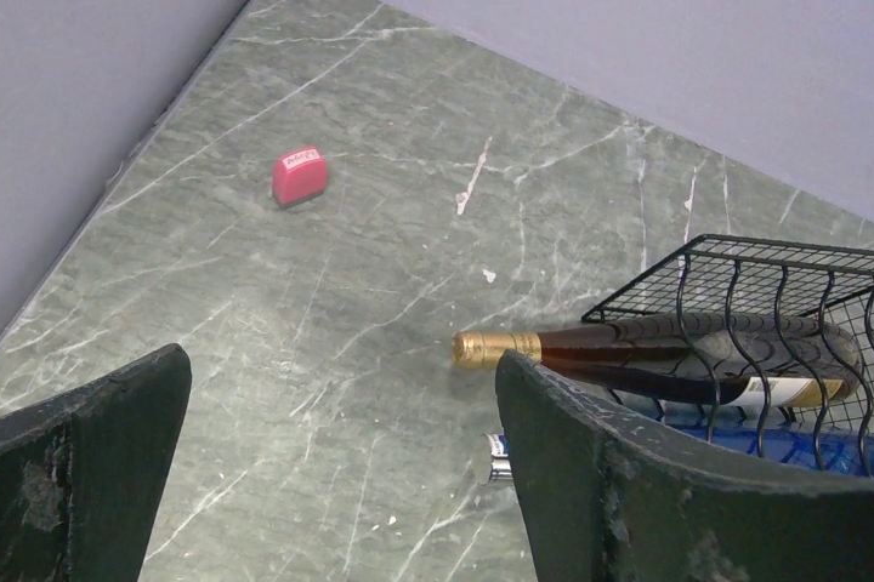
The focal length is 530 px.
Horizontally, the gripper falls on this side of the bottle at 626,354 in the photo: left
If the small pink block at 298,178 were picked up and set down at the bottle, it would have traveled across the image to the right.
